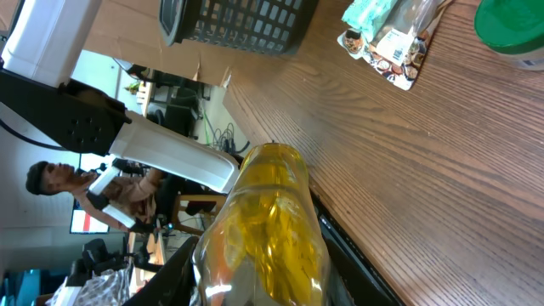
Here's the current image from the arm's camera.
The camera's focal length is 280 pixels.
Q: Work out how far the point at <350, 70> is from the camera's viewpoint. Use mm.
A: ~498 millimetres.
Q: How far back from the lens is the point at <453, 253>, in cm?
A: ~32.2 centimetres.
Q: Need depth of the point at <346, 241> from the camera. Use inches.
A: ~17.9 inches.
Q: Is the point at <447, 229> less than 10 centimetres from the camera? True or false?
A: False.
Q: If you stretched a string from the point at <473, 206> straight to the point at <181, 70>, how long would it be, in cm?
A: ~84.4 centimetres.
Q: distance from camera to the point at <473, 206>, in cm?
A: ~31.1 centimetres.
